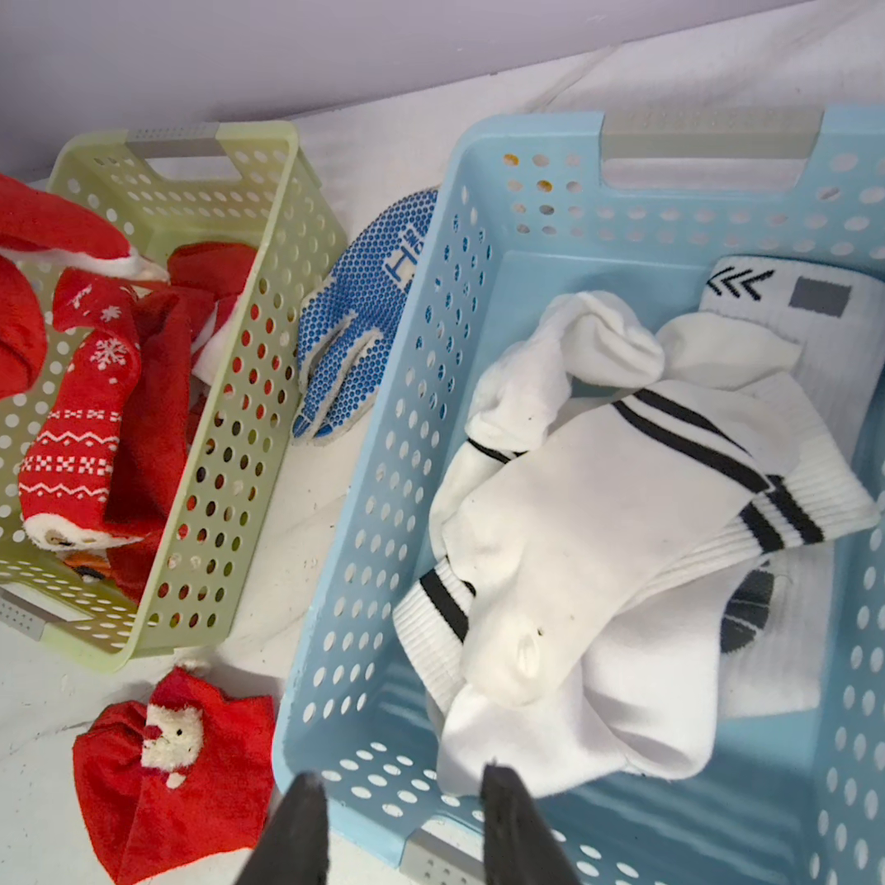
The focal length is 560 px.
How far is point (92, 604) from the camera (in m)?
0.351
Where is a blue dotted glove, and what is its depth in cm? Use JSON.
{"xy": [356, 307], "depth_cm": 36.0}
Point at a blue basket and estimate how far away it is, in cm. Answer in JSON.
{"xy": [769, 868], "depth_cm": 22.8}
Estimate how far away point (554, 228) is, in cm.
30.0
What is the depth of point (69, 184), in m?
0.396
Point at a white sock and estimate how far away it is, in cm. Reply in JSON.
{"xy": [560, 538], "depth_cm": 21.8}
